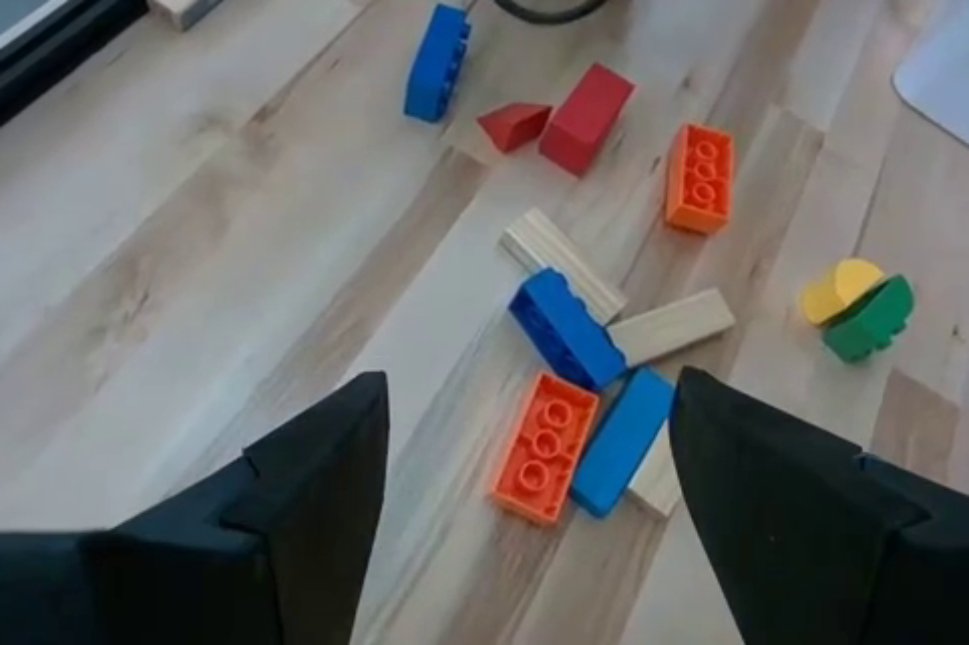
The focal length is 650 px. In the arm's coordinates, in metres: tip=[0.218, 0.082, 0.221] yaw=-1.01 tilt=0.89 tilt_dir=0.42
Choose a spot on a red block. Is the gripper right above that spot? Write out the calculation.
Red block: pixel (584, 121)
Going straight down, the gripper lands at: (411, 574)
Offset right in the image ≈ 0.087 m
Offset up in the image ≈ 0.242 m
Image right, in the arm's axes = (cos(yaw), sin(yaw)) = (cos(-1.01), sin(-1.01)) = (0.532, -0.847)
Image up, in the arm's axes = (-sin(yaw), cos(yaw)) = (0.847, 0.532)
Move = offset right · image right + offset up · image up = 0.087 · (0.532, -0.847) + 0.242 · (0.847, 0.532) = (0.251, 0.055) m
Target = tip + move = (0.218, 0.082) + (0.251, 0.055) = (0.469, 0.137) m
Distance to move = √(0.251² + 0.055²) = 0.257 m
Lined up (within 0.02 m)? 0.257 ≥ 0.02, so no
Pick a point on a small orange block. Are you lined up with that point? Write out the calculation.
Small orange block: pixel (561, 406)
Going straight down, the gripper lands at: (411, 574)
Offset right in the image ≈ 0.069 m
Offset up in the image ≈ 0.075 m
Image right, in the arm's axes = (cos(yaw), sin(yaw)) = (cos(-1.01), sin(-1.01)) = (0.532, -0.847)
Image up, in the arm's axes = (-sin(yaw), cos(yaw)) = (0.847, 0.532)
Move = offset right · image right + offset up · image up = 0.069 · (0.532, -0.847) + 0.075 · (0.847, 0.532) = (0.100, -0.019) m
Target = tip + move = (0.218, 0.082) + (0.100, -0.019) = (0.318, 0.063) m
Distance to move = √(0.100² + (-0.019)²) = 0.102 m
Lined up (within 0.02 m)? 0.102 ≥ 0.02, so no
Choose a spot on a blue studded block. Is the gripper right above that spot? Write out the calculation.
Blue studded block: pixel (584, 356)
Going straight down, the gripper lands at: (411, 574)
Offset right in the image ≈ 0.078 m
Offset up in the image ≈ 0.095 m
Image right, in the arm's axes = (cos(yaw), sin(yaw)) = (cos(-1.01), sin(-1.01)) = (0.532, -0.847)
Image up, in the arm's axes = (-sin(yaw), cos(yaw)) = (0.847, 0.532)
Move = offset right · image right + offset up · image up = 0.078 · (0.532, -0.847) + 0.095 · (0.847, 0.532) = (0.122, -0.016) m
Target = tip + move = (0.218, 0.082) + (0.122, -0.016) = (0.340, 0.066) m
Distance to move = √(0.122² + (-0.016)²) = 0.123 m
Lined up (within 0.02 m)? 0.123 ≥ 0.02, so no
